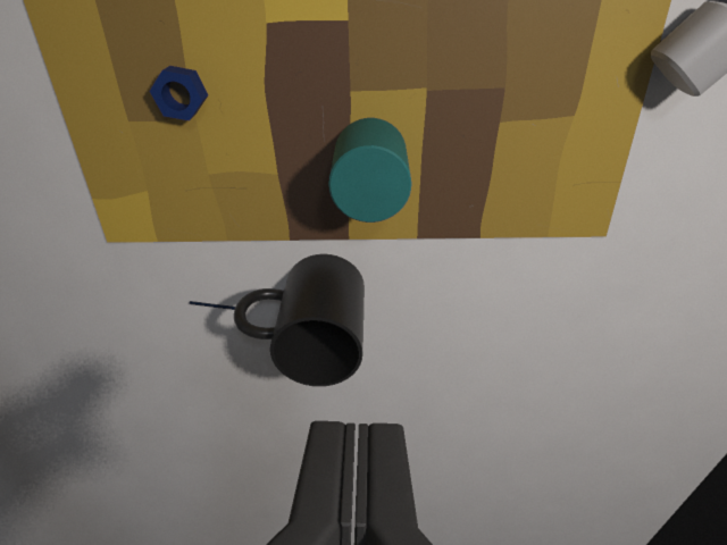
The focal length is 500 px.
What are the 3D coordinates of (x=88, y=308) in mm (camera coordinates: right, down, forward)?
(-267, 35, 489)

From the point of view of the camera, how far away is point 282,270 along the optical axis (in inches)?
18.16

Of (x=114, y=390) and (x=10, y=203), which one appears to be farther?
(x=114, y=390)

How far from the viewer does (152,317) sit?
494 millimetres

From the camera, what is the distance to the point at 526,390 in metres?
0.540

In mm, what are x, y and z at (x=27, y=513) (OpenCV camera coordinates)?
(-457, 328, 685)

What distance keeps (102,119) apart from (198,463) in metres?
0.423

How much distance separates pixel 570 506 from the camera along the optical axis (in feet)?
2.151

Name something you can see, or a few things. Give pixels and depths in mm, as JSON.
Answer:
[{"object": "charger", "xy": [695, 50], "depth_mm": 317}, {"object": "cylinder", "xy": [370, 170], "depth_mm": 335}, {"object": "nut", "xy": [167, 99], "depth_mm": 366}, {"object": "mug", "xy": [314, 341], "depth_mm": 455}]

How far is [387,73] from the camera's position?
0.363m

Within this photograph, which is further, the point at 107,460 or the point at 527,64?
the point at 107,460

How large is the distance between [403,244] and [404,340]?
11.0cm

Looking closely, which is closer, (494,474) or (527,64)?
(527,64)

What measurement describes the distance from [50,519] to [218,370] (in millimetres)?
397

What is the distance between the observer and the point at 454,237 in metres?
0.436

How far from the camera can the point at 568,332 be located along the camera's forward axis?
495 millimetres

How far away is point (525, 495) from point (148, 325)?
1.647ft

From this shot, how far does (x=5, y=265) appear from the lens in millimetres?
463
